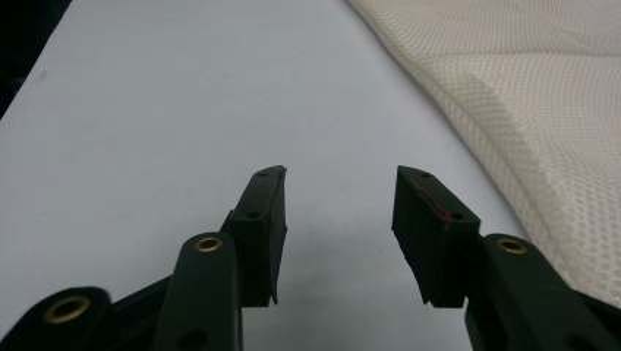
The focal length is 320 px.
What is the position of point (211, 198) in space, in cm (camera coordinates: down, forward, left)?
(1.0, 14.5, 4.5)

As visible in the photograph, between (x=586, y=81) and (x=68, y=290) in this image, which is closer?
(x=68, y=290)

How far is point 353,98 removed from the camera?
20.2 centimetres

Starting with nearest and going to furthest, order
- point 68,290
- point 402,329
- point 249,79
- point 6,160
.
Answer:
point 68,290 < point 402,329 < point 6,160 < point 249,79

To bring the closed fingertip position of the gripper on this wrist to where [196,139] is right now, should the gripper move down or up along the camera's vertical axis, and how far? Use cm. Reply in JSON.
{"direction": "up", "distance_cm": 2.7}

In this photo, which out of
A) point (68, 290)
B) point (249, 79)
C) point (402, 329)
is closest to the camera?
point (68, 290)

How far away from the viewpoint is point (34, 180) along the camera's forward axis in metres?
0.14

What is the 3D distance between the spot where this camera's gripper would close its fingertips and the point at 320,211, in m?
0.03

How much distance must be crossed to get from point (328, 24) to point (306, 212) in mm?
192

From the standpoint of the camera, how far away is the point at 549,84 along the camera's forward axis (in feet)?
0.68

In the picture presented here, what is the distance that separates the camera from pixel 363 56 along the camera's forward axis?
0.24 metres

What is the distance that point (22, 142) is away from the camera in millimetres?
159

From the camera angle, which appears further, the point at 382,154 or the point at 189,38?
the point at 189,38

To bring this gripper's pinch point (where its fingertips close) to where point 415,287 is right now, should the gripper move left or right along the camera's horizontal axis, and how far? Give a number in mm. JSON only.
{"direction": "right", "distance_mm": 31}

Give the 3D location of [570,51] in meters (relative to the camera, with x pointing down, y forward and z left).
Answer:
(-0.101, 0.257, -0.212)

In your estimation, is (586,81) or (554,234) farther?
(586,81)

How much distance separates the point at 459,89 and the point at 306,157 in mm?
102

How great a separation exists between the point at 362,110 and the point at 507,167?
0.276 feet

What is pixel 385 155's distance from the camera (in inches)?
6.70

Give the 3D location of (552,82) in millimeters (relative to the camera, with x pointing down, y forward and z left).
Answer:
(-62, 209, -161)

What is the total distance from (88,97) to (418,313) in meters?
0.21

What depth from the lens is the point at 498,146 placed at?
6.46 inches

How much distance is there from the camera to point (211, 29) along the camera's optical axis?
252mm

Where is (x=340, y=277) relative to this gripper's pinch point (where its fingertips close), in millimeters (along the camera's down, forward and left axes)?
(32, 11, -2)

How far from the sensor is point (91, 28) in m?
0.24

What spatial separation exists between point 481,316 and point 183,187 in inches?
5.00

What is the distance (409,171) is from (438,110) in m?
0.12
